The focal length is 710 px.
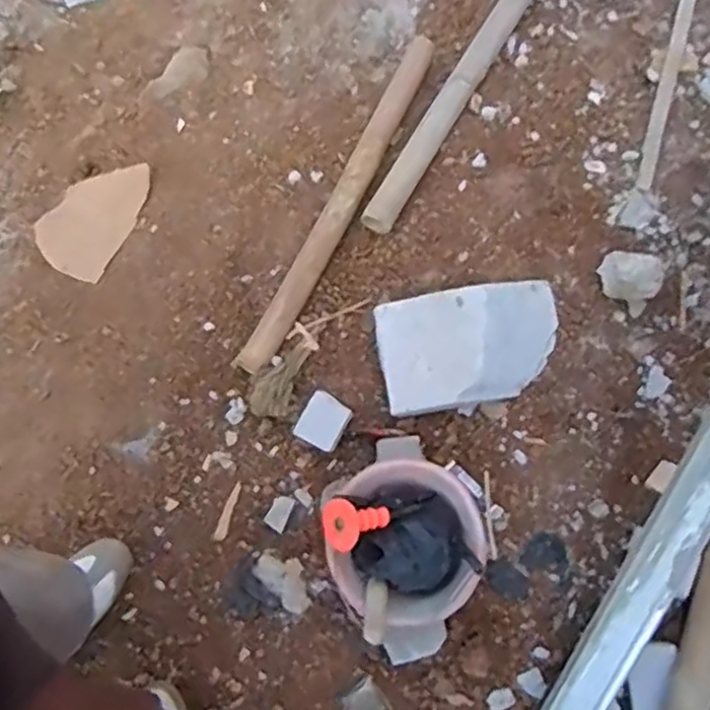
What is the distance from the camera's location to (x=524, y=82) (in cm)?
151.6

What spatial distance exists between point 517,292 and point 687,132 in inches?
22.75

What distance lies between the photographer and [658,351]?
1352 mm

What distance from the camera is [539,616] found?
1196 mm

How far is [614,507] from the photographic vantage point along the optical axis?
1253mm

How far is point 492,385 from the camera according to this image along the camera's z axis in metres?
1.260

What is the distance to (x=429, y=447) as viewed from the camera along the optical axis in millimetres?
1279

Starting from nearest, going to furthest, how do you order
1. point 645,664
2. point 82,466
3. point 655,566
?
point 655,566 → point 645,664 → point 82,466

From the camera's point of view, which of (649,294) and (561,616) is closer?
(561,616)

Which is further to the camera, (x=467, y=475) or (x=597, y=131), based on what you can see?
(x=597, y=131)

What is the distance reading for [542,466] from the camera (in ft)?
4.212

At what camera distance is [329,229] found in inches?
53.94

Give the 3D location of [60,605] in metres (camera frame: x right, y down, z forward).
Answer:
(-0.316, 0.268, 0.758)

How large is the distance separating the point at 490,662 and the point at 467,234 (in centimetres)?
78.5

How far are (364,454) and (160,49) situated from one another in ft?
3.293

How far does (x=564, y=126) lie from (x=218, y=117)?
29.03 inches

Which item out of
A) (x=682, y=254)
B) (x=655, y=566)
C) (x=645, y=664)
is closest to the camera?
(x=655, y=566)

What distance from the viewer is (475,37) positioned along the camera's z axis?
153.7 centimetres

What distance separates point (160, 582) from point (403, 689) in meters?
0.447

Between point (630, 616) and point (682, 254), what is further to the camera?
point (682, 254)

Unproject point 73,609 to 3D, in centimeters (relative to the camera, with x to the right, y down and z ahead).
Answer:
(-30.4, 27.4, 76.4)

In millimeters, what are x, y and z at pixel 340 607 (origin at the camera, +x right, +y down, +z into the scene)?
(-26, 440, 1237)

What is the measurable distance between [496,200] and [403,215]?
191mm
